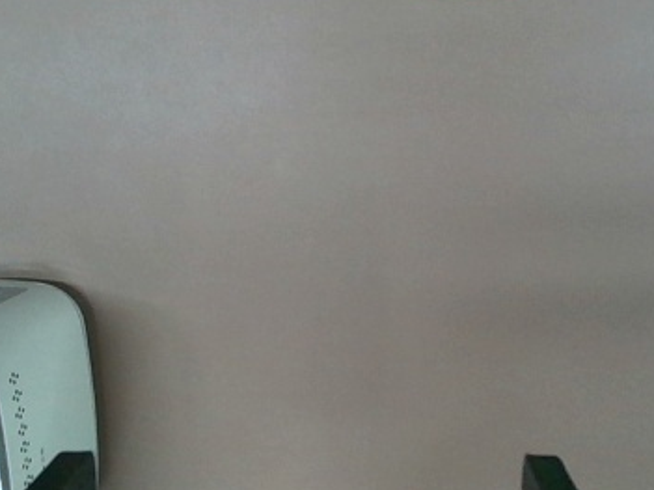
Estimate how far from the lens the point at (x=459, y=149) is. Round it. Spell it out. -> sixty-three centimetres
What's the distance from my viewpoint to the point at (x=127, y=470)? Round it. Spell it out. -> seventy centimetres
How far does the point at (x=558, y=77) lie from the point of view of this shot? Round it. Spell it out. -> sixty-two centimetres
For this image, is the point at (x=481, y=274) less than 40 centimetres away from the camera? Return a boolean. -> false
Work out how far the point at (x=537, y=233) is from the camera's viewpoint. Round it. Spell it out. -> sixty-four centimetres
How far from the camera would you say the point at (x=541, y=446) is? Round it. Spell it out. -> sixty-seven centimetres
Please report the distance between the lens and the point at (x=634, y=449). Round it. Spell it out. -> sixty-six centimetres
